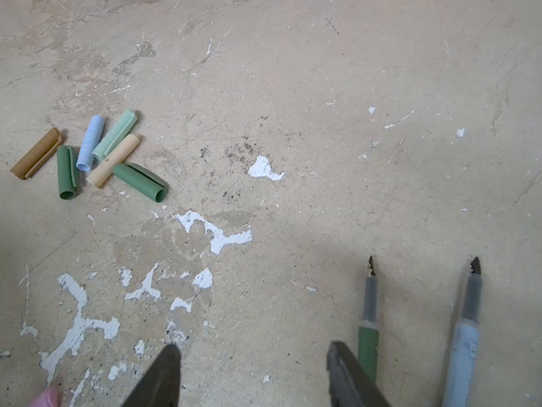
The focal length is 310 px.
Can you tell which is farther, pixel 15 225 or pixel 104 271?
pixel 15 225

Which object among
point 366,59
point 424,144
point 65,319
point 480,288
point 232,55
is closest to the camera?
point 480,288

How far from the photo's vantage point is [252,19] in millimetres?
357

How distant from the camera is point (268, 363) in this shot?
7.98 inches

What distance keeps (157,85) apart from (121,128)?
67 millimetres

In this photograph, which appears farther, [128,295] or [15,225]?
[15,225]

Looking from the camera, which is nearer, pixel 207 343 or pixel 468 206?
pixel 207 343

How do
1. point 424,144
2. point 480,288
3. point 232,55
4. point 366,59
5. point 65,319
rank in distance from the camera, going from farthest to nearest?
point 232,55 > point 366,59 > point 424,144 > point 65,319 > point 480,288

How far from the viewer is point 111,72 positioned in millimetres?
344

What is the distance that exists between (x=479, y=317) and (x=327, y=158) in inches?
5.55

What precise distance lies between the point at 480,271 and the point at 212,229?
0.605 feet

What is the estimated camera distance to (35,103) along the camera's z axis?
33.7cm

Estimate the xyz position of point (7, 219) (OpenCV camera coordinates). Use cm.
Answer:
(-24.5, 1.3, 27.1)

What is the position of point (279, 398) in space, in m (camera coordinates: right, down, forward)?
(0.004, 0.110, 0.194)

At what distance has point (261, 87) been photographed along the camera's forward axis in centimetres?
30.6

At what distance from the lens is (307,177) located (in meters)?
0.26

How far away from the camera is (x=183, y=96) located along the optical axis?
31.3 centimetres

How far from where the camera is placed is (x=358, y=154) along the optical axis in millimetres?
261

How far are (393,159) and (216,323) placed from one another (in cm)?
18.0

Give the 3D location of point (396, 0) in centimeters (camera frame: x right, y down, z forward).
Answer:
(13.8, -21.1, 34.1)

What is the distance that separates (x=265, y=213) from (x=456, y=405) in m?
0.15

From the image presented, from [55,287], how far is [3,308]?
0.04m

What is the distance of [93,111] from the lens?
0.32m
